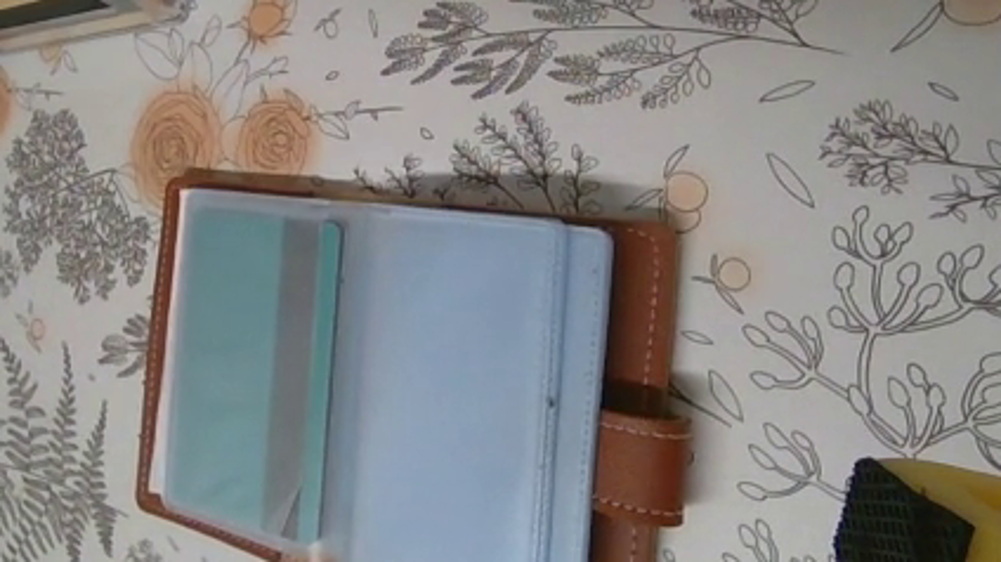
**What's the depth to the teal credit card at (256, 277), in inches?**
10.2 inches

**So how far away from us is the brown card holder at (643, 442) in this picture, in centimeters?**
19.0 centimeters

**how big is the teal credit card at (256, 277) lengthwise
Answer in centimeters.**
8.8 centimeters

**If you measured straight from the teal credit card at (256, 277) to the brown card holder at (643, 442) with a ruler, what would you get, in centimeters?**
11.5 centimeters

